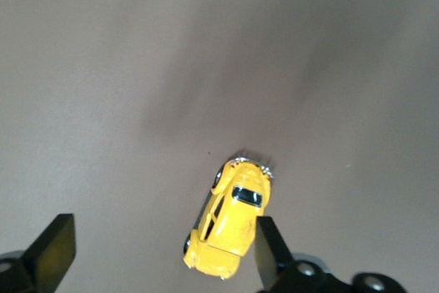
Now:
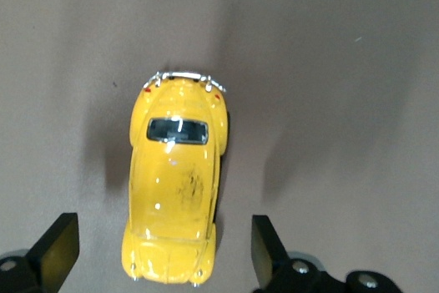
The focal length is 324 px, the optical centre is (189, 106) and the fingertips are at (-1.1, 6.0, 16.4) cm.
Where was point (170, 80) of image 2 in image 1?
[245, 163]
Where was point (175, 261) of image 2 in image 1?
[218, 263]
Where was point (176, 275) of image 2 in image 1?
[215, 270]
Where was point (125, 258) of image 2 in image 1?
[188, 254]
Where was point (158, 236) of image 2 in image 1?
[216, 247]
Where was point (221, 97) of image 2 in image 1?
[270, 180]
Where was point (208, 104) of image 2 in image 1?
[263, 184]
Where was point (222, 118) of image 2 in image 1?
[269, 193]
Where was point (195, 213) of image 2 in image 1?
[245, 241]
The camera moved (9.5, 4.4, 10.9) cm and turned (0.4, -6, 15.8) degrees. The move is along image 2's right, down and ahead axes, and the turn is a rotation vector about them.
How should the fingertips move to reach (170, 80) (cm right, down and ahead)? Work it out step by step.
In image 1: (245, 163)
Lens distortion: small
Without the rotation = (245, 163) rotated by (-0.4, 6, -15.8) degrees = (295, 144)
Parallax in x = 295 − 170 = 125 px
Pixels from centre = 295 − 189 = 106 px
Depth = (focal length × move right − pixels from centre × move ahead) / parallax = (324 × 9.5 − 106 × 10.9) / 125 = (3078 − 1155.4) / 125 = 1922.6 / 125 = 15.4 cm
Right of the camera = (x − centre x) × depth / focal length = (170 − 189) × 15.4 / 324 = -0.9 cm
Down from the camera = (y − centre y) × depth / focal length = (80 − 106) × 15.4 / 324 = -1.2 cm
From the fingertips = (right, down, depth) − fingertips = (-0.9, -1.2, 15.4) − (-1.1, 6.0, 16.4) = (0.2, -7.2, -1.0) cm
Is that point where the fingertips would close? no
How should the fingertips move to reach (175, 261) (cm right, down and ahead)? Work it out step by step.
In image 1: (218, 263)
Lens distortion: small
Without the rotation = (218, 263) rotated by (-0.4, 6, -15.8) degrees = (296, 250)
Parallax in x = 296 − 175 = 121 px
Pixels from centre = 296 − 189 = 107 px
Depth = (focal length × move right − pixels from centre × move ahead) / parallax = (324 × 9.5 − 107 × 10.9) / 121 = (3078 − 1166.3) / 121 = 1911.7 / 121 = 15.8 cm
Right of the camera = (x − centre x) × depth / focal length = (175 − 189) × 15.8 / 324 = -0.7 cm
Down from the camera = (y − centre y) × depth / focal length = (261 − 106) × 15.8 / 324 = 7.6 cm
From the fingertips = (right, down, depth) − fingertips = (-0.7, 7.6, 15.8) − (-1.1, 6.0, 16.4) = (0.4, 1.6, -0.6) cm
Is that point where the fingertips would close? maybe
